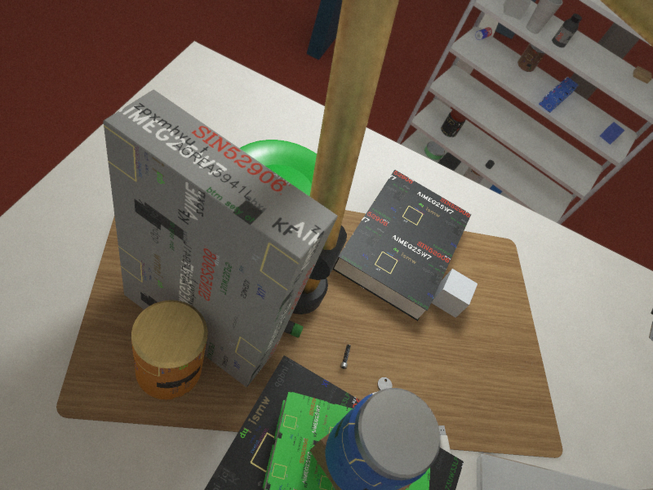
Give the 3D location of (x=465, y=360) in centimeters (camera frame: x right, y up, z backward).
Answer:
(19.3, -16.1, -72.2)

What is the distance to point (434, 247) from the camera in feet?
2.541

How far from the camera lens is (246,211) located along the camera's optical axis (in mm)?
395

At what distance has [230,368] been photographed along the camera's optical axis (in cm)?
61.0

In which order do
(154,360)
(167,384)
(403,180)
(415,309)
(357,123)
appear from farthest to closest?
1. (403,180)
2. (415,309)
3. (167,384)
4. (154,360)
5. (357,123)

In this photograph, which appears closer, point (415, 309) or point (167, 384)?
point (167, 384)

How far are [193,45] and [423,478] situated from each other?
0.797m

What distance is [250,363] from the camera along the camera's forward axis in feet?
1.862

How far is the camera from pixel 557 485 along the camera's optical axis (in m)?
0.646

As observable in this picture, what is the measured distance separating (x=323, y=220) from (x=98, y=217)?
1.374 ft

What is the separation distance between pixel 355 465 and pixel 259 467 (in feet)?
0.537

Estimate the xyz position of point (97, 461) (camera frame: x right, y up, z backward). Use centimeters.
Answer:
(-23.9, -22.6, -54.2)

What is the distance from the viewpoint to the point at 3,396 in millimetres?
552

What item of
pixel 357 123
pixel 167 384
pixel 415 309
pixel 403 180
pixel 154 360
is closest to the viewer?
pixel 357 123

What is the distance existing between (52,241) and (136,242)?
210mm

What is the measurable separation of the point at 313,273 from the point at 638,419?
0.530 metres

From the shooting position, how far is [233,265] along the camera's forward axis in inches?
17.48

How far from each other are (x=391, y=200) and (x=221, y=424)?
41.0 centimetres

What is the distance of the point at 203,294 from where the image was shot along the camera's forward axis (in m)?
0.516

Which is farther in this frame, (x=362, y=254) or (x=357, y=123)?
(x=362, y=254)

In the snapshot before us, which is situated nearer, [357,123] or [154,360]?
[357,123]

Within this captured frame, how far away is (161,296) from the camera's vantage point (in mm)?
581

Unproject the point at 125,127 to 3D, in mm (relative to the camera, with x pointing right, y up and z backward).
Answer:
(-159, 92, -409)
